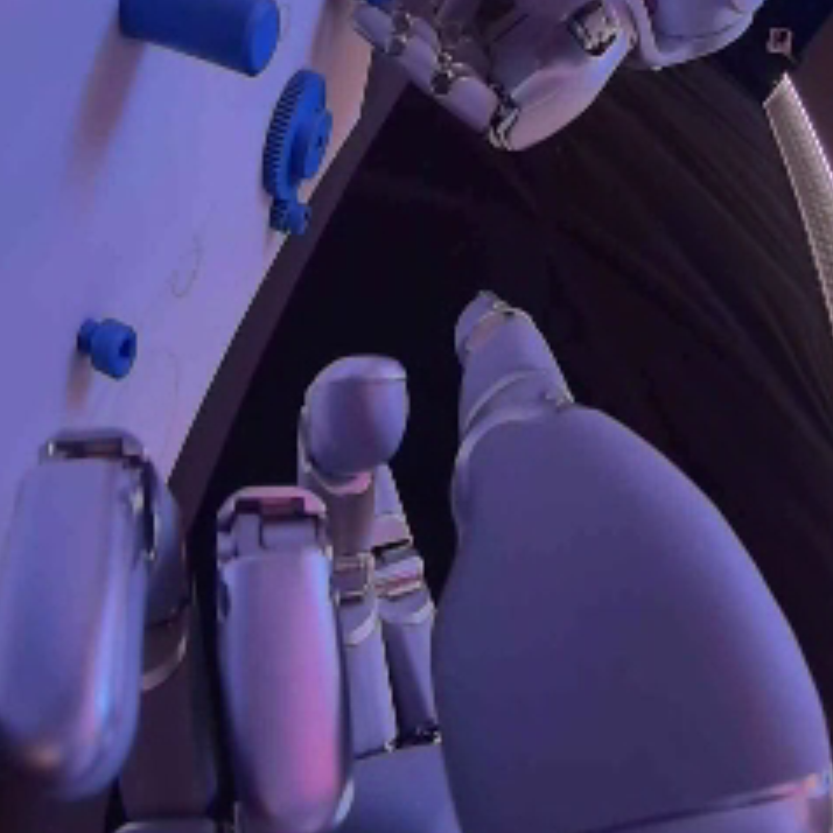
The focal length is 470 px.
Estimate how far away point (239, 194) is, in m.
0.20
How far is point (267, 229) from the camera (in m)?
0.27
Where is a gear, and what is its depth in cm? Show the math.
Pixel: (292, 145)
Endpoints: (279, 228), (311, 70)
Size in the image = sqrt((311 - 279)**2 + (228 - 70)**2) = 161 px
Actual size ~ 7.6 cm
Depth = focal length * actual size / size in the image = 470 * 7.6 / 161 = 22.2 cm
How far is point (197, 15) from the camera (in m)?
0.07
